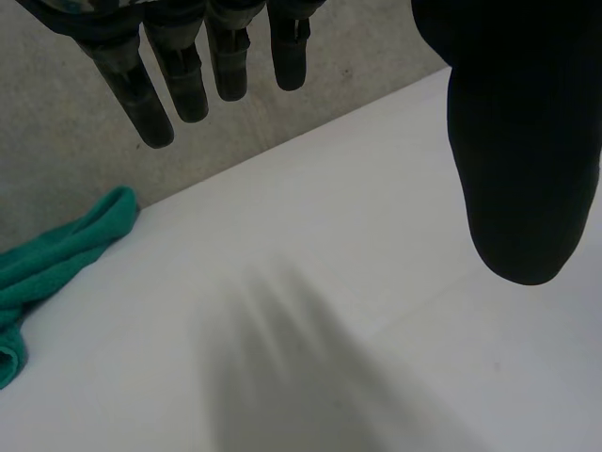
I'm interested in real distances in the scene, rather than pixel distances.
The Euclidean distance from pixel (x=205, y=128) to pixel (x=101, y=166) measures 18.8 centimetres.
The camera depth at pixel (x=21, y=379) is 30.9 centimetres.
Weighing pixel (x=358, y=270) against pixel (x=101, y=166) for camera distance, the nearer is pixel (x=358, y=270).
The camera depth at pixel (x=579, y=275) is 20.8 centimetres.
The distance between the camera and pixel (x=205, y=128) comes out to 67.0 centimetres.
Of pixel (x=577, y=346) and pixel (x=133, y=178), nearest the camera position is pixel (x=577, y=346).
